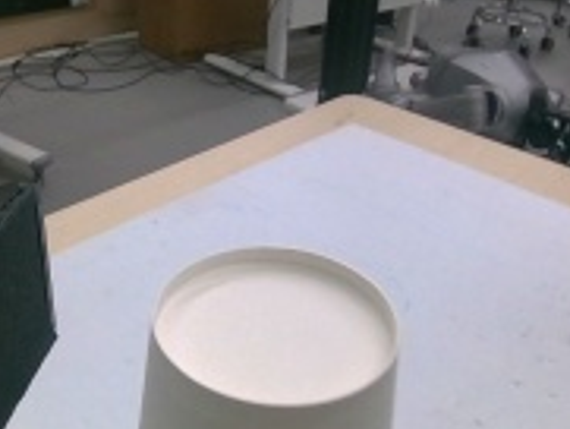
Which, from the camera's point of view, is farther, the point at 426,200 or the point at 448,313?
the point at 426,200

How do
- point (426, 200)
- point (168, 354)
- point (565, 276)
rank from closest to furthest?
point (168, 354) < point (565, 276) < point (426, 200)

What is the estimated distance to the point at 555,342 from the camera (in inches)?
16.57

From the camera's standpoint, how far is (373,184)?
576mm

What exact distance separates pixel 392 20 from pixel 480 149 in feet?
8.006

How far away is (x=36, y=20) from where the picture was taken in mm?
2622

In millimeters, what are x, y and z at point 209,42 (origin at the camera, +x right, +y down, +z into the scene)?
(-299, -676, 2681)

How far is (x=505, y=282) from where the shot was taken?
470mm

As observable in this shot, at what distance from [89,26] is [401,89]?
1.334 meters

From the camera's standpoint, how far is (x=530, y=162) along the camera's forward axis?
676 millimetres

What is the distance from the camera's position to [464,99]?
1.943m

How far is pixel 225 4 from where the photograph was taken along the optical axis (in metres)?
2.642

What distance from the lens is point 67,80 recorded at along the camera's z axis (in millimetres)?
2447

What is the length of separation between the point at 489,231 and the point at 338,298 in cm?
39.8

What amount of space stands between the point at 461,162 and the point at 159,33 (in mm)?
2214

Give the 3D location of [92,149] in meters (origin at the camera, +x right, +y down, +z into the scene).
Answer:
(-0.569, -0.191, 2.004)

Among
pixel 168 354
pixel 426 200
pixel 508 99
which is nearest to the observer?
pixel 168 354

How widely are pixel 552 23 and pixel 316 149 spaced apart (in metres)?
3.213

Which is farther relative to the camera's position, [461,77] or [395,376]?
[461,77]

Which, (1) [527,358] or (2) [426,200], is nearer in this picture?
(1) [527,358]

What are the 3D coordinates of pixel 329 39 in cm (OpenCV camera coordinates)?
(9.4, -37.7, 147.7)

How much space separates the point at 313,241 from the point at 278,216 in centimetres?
4.0

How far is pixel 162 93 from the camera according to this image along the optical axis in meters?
2.391
